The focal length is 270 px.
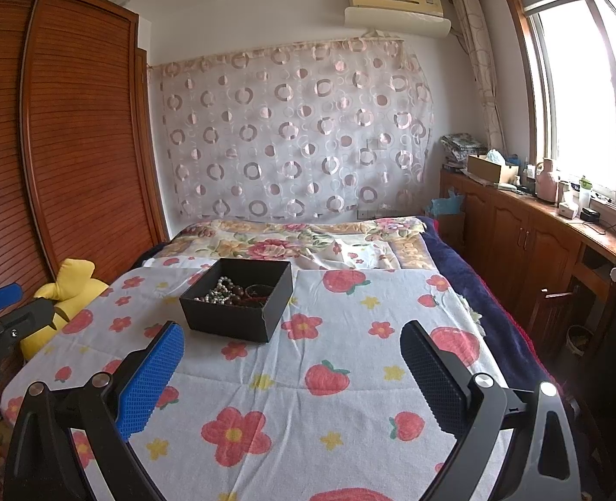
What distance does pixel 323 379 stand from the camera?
0.27m

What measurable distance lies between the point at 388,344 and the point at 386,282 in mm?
155

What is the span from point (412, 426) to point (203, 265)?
105.2 centimetres

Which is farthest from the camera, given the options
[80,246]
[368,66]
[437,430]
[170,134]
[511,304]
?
[170,134]

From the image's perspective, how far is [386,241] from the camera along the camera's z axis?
1.26 meters

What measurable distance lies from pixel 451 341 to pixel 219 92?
226.4 centimetres

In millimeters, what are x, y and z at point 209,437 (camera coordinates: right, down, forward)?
(-92, 182, 198)

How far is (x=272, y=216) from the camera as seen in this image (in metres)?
2.26

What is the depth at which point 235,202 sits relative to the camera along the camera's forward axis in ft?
7.25

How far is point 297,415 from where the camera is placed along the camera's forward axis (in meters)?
0.23

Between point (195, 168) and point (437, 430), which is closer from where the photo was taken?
point (437, 430)

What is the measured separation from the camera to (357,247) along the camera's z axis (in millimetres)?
1233

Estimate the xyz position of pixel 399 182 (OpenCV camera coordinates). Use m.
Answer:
(0.759, -0.563, 2.072)

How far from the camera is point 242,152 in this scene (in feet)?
6.67

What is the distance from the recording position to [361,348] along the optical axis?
312mm

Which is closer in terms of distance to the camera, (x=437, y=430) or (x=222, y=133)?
(x=437, y=430)

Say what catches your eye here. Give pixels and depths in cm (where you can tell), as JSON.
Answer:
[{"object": "black open box", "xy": [236, 308], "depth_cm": 31.0}, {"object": "flowered bed sheet", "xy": [337, 391], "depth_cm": 25.5}, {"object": "yellow plush toy", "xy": [71, 287], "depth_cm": 54.2}, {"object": "wooden wardrobe", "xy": [56, 153]}]

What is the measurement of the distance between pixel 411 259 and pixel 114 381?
1.14 meters
